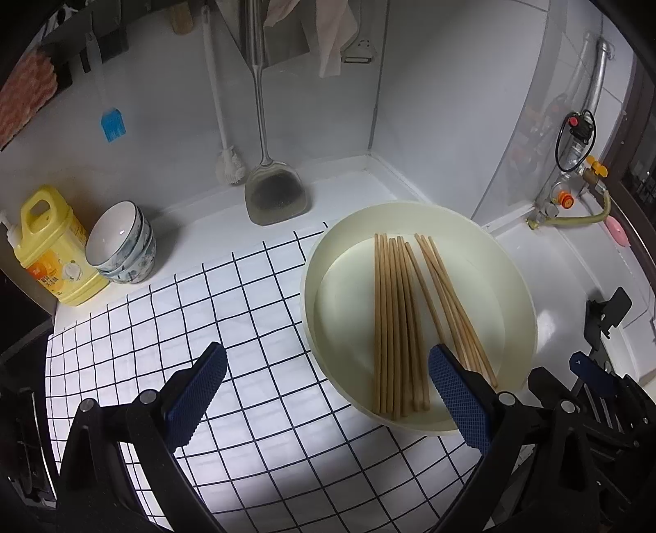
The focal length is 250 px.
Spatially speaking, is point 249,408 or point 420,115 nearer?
point 249,408

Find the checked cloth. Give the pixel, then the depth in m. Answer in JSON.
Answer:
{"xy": [185, 328], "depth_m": 0.296}

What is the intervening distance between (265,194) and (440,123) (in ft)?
0.940

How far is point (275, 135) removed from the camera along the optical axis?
372 millimetres

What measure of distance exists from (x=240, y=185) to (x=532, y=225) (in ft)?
2.071

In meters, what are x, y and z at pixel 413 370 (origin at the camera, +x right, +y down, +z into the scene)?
(0.096, 0.108, 0.257)

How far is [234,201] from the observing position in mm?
423

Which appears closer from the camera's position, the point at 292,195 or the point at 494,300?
the point at 494,300

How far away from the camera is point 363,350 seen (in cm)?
27.1

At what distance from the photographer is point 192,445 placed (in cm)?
21.4

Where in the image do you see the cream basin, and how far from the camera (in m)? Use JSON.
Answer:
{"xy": [517, 287], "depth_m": 0.272}

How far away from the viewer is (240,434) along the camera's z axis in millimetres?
230

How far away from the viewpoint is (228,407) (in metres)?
0.247

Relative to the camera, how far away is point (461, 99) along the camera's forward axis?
242 millimetres

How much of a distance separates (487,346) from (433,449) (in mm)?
148

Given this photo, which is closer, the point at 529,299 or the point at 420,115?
the point at 529,299

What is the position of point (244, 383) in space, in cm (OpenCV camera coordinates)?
(-9.9, 12.8, 26.5)

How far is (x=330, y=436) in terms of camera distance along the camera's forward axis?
0.236 meters

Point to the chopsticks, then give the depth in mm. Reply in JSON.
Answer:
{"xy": [394, 320], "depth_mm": 290}

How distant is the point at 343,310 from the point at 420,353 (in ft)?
0.344
